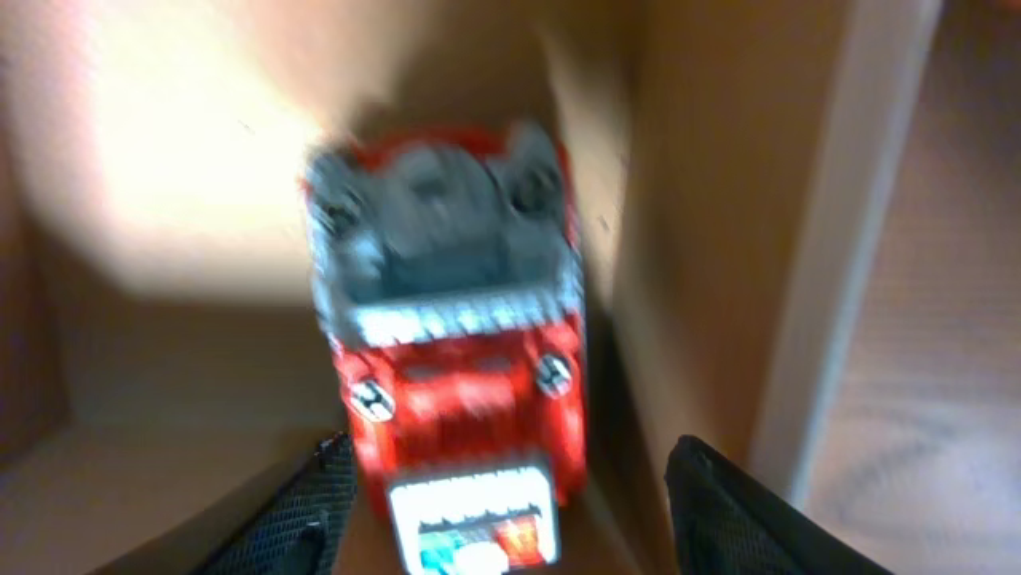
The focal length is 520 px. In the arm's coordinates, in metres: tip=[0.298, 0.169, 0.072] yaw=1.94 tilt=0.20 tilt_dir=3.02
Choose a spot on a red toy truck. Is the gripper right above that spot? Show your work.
Red toy truck: pixel (455, 384)
Spot straight below the gripper: (496, 419)
Error right in the picture ≈ -0.009 m
Error up in the picture ≈ 0.009 m
Picture right, in the arm's axes = (cos(yaw), sin(yaw)) = (cos(1.94), sin(1.94)) = (-0.361, 0.933)
Picture up, in the arm's axes = (-sin(yaw), cos(yaw)) = (-0.933, -0.361)
Move = error right * picture right + error up * picture up = -0.009 * (-0.361, 0.933) + 0.009 * (-0.933, -0.361) = (-0.005, -0.012) m
Target = tip + move = (0.298, 0.169) + (-0.005, -0.012) = (0.293, 0.157) m
Length of the move = sqrt((-0.005)^2 + (-0.012)^2) = 0.013 m
Lined up (within 0.02 m)? 0.013 < 0.02, so yes
